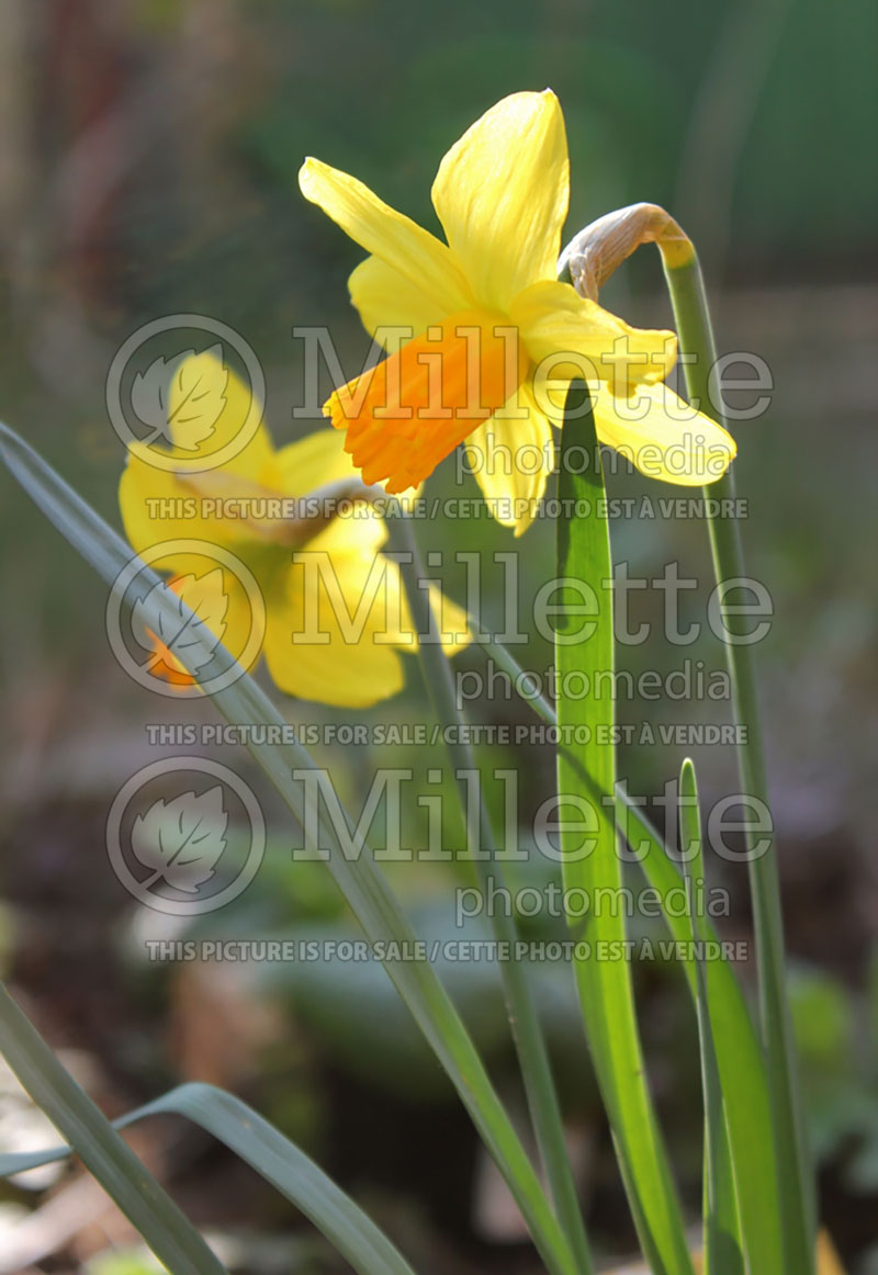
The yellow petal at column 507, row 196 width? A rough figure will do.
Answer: 0.02m
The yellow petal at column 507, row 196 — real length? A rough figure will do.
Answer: 0.03m
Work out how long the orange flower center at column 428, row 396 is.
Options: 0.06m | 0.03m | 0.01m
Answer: 0.03m
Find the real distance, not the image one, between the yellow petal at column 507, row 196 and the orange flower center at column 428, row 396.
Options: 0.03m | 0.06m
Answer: 0.03m
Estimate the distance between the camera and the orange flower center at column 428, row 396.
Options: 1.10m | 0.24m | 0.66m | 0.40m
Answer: 0.24m
